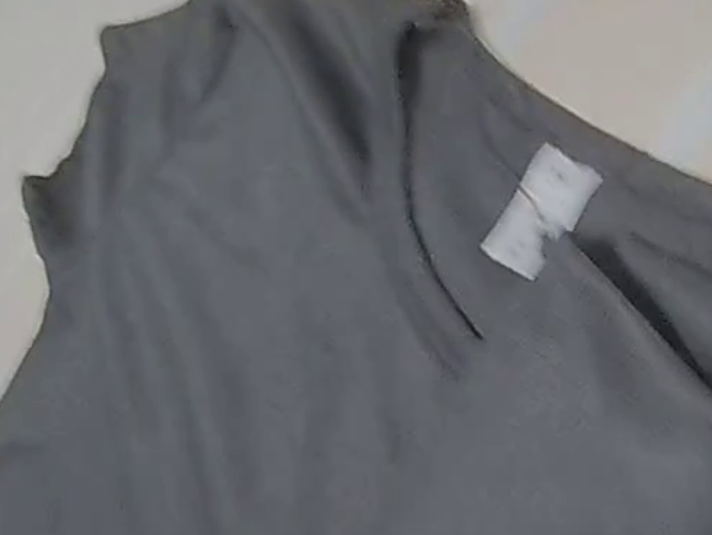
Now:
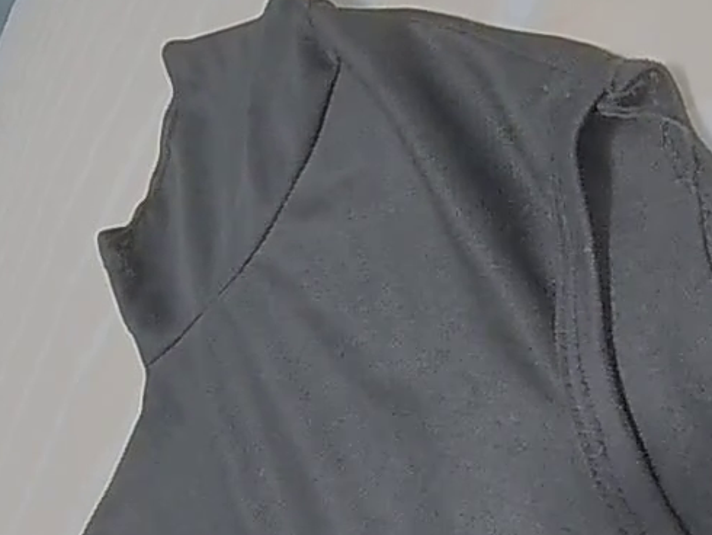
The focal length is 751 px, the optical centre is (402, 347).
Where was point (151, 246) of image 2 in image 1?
[66, 188]
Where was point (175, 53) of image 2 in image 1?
[109, 35]
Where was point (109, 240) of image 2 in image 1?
[31, 184]
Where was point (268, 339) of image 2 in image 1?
[154, 238]
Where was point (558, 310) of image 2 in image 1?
[374, 166]
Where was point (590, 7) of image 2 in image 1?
out of view
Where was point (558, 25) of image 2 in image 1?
out of view
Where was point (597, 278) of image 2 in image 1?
[401, 139]
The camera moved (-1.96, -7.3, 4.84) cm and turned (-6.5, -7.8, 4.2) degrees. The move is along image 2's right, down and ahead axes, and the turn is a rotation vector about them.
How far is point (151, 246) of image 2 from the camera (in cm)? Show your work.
Same point in image 1: (66, 188)
Lens distortion: too large to triangulate
Depth by eye ≈ 35.5 cm
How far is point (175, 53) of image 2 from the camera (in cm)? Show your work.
Same point in image 1: (109, 35)
Lens distortion: too large to triangulate
Depth by eye ≈ 36.3 cm
